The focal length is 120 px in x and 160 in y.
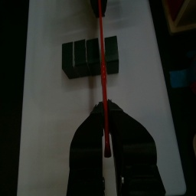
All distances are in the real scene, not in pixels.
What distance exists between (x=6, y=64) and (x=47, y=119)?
14.9 cm

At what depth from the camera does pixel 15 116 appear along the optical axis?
0.242 m

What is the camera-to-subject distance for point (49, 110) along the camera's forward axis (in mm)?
237

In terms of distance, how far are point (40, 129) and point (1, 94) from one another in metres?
0.113

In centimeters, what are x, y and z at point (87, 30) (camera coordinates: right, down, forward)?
(-2.5, -11.2, 27.1)

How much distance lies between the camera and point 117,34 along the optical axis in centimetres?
26.1

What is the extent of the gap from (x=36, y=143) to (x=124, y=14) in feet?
0.899

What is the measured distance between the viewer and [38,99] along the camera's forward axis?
0.804 ft

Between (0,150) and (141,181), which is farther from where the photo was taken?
(0,150)

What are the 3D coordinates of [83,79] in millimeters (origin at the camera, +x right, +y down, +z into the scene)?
(-30, -28, 245)

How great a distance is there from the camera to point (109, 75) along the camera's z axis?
0.790ft

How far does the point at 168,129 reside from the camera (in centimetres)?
20.7

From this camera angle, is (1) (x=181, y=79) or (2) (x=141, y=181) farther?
(1) (x=181, y=79)

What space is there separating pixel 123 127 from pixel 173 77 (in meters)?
0.192

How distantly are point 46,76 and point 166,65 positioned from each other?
244 millimetres

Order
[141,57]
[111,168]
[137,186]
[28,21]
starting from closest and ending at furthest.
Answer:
[137,186]
[111,168]
[141,57]
[28,21]

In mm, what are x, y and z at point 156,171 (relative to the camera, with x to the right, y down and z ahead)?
(34, 33, 69)

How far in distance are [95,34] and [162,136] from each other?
0.664ft

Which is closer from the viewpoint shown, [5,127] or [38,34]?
[5,127]

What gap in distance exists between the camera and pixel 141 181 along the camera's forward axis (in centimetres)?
6.6

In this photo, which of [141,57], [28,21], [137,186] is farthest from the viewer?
[28,21]

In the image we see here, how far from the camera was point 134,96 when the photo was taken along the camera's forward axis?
226 millimetres

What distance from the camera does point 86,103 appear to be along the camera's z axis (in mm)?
233
